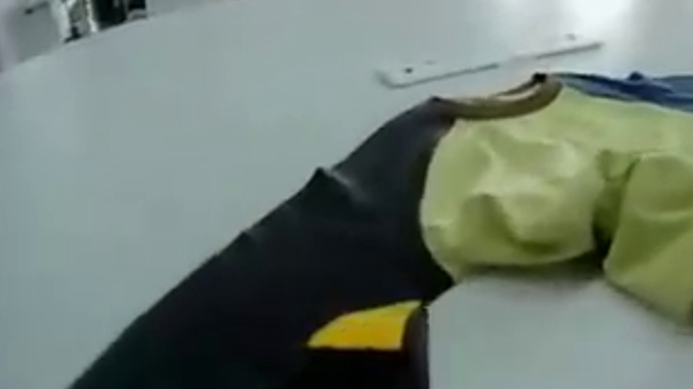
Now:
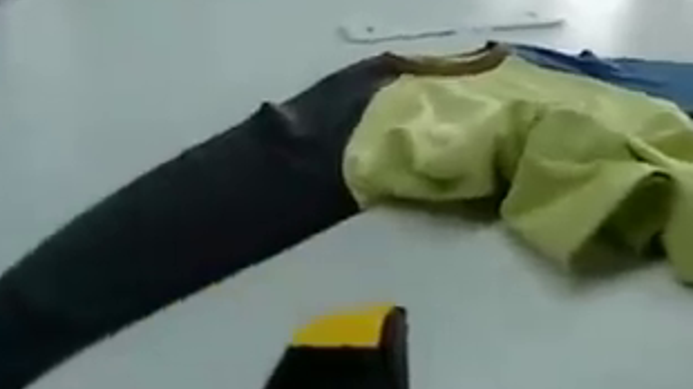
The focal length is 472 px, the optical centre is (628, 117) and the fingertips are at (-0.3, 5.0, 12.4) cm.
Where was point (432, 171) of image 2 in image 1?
[534, 237]
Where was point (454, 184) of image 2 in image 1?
[556, 247]
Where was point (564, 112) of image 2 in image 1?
[657, 160]
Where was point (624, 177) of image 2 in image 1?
out of view
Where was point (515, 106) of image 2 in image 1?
[602, 156]
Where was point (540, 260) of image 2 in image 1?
[654, 314]
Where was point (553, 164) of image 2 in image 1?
[654, 215]
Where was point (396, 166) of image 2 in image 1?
[489, 234]
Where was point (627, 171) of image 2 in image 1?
out of view
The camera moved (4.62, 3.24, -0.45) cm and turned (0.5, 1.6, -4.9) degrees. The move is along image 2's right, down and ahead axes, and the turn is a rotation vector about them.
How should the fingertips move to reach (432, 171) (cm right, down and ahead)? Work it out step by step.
In image 1: (534, 237)
Lens distortion: too large to triangulate
Depth by eye ≈ 25.5 cm
Right of the camera ≈ -11.3 cm
Down from the camera ≈ 3.1 cm
Offset = (right, down, depth) − fingertips = (-11.3, 3.1, 25.5) − (-0.3, 5.0, 12.4) = (-11.0, -1.9, 13.1) cm
Between the fingers? no
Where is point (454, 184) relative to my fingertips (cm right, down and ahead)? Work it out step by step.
In image 1: (556, 247)
Lens distortion: too large to triangulate
Depth by eye ≈ 26.1 cm
Right of the camera ≈ -10.1 cm
Down from the camera ≈ 3.9 cm
Offset = (right, down, depth) − fingertips = (-10.1, 3.9, 26.1) − (-0.3, 5.0, 12.4) = (-9.8, -1.1, 13.7) cm
Between the fingers? no
